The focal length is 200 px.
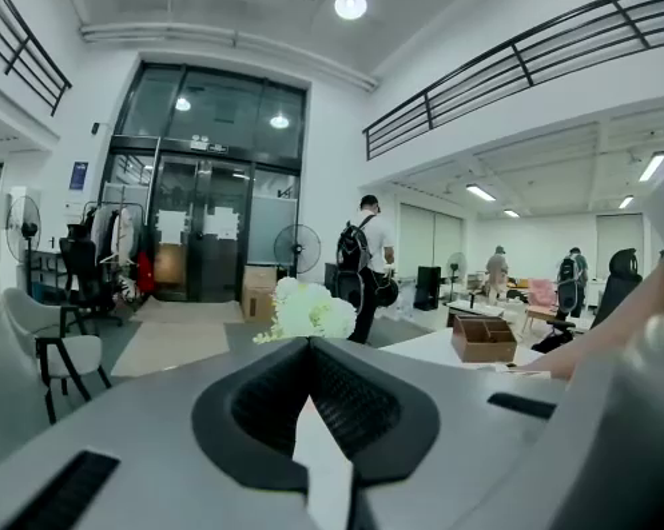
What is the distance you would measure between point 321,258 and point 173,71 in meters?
5.281

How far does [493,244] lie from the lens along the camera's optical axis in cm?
635.7

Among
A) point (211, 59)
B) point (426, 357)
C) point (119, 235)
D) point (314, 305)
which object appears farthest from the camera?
point (211, 59)

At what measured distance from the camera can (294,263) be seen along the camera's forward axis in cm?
384.1

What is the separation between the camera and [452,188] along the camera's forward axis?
417.9 centimetres

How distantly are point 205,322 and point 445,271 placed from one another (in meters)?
6.789

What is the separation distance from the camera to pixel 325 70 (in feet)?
11.085

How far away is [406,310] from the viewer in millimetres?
4745

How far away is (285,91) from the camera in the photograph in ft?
11.832

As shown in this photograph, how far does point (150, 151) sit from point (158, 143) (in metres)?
0.220

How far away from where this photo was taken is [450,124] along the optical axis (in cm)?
247.7

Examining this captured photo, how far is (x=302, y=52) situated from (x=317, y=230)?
3.873 meters

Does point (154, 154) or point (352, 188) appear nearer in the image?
point (154, 154)

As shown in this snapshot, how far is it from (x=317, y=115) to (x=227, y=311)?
4395mm

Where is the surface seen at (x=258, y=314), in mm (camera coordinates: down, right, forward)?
(774, -1101, 2952)

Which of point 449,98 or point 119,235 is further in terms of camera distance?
point 449,98

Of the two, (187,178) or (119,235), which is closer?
(119,235)

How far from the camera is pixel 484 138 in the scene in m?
2.114

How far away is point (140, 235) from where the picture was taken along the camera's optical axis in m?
2.513

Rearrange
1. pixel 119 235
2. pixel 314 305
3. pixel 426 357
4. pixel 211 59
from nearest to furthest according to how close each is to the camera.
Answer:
pixel 314 305 → pixel 426 357 → pixel 119 235 → pixel 211 59

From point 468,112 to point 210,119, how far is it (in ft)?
14.996

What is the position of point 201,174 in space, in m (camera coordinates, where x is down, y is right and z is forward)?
(-1.638, -2.385, 3.017)

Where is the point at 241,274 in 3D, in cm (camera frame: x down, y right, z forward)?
(20.5, -171.4, 362.6)
